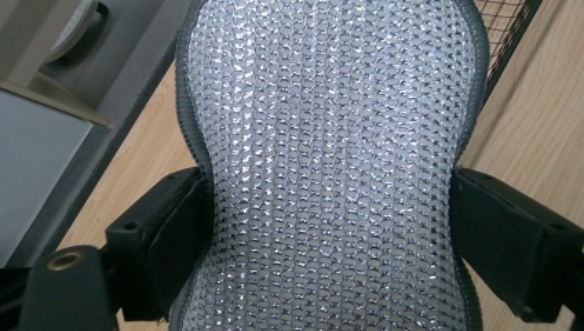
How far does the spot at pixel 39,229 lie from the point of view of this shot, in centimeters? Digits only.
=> 130.4
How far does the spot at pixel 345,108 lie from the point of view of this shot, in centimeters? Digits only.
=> 8.3
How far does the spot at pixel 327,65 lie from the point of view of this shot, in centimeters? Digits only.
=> 8.3
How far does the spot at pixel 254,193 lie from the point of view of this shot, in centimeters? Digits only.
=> 8.3
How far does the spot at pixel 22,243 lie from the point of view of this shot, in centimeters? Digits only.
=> 132.1
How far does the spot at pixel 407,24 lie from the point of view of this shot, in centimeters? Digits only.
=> 8.3
